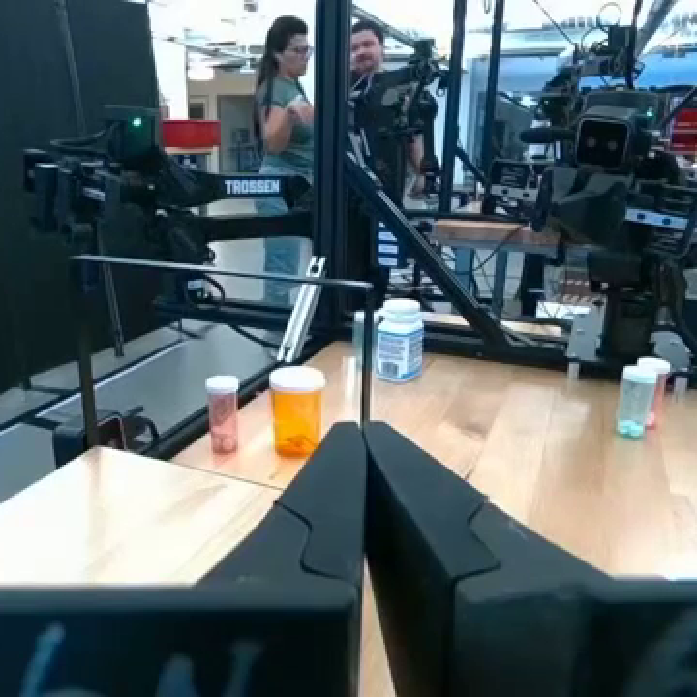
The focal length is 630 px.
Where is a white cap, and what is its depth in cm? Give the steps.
Pixel: (299, 378)
Edges: (270, 379), (324, 379)
Size in pixels = 324 - 270 = 54 px
Physical size ~ 4.4 cm
Distance from the camera = focal length * physical size / size in pixels = 630 * 4.4 / 54 = 51.3 cm
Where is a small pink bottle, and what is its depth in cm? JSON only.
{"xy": [221, 386], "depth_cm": 52.4}
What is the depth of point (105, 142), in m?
0.922
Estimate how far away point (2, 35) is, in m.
2.328
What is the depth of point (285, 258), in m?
1.133
